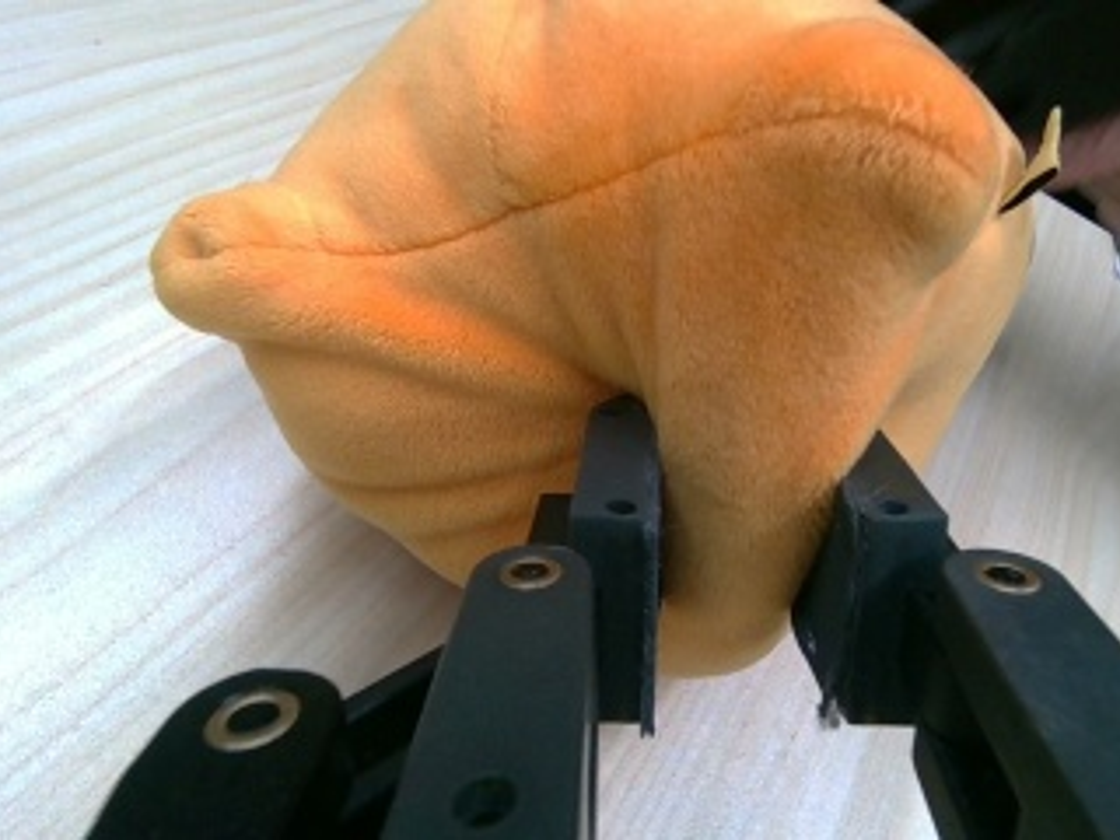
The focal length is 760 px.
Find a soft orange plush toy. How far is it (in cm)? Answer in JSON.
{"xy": [649, 201], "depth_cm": 7.7}
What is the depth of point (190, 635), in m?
0.129
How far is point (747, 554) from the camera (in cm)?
8.7
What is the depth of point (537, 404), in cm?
9.6
